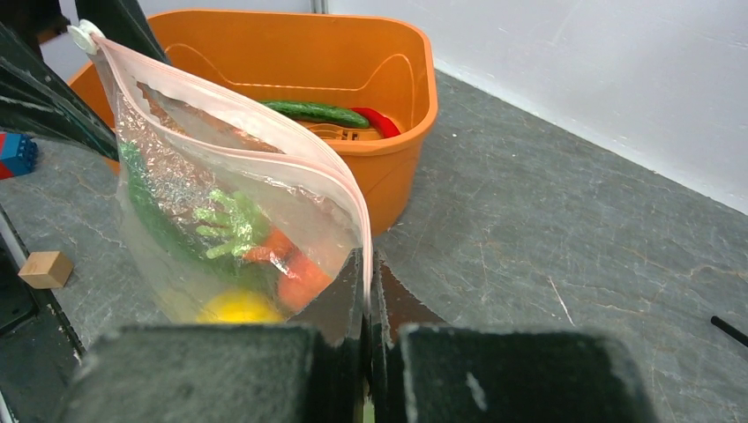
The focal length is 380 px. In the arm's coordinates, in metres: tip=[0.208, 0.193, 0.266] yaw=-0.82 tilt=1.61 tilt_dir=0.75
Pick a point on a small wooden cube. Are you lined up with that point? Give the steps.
Small wooden cube: at (48, 268)
Going straight down, the gripper lands at: (368, 255)
Gap right in the picture ≈ -0.337 m
Gap up in the picture ≈ 0.137 m (measured parallel to the ground, though from here the point appears below the landing spot)
Picture right, in the arm's axes = (cos(yaw), sin(yaw)) = (cos(-0.82), sin(-0.82)) = (0.682, -0.731)
Picture up, in the arm's axes = (-sin(yaw), cos(yaw)) = (0.731, 0.682)
Move = gap right × picture right + gap up × picture up = -0.337 × (0.682, -0.731) + 0.137 × (0.731, 0.682) = (-0.130, 0.340) m
Target = tip + move = (0.208, 0.193) + (-0.130, 0.340) = (0.078, 0.533) m
Distance to move = √((-0.130)² + 0.340²) = 0.364 m
Lined up (within 0.02 m)? 0.364 ≥ 0.02, so no
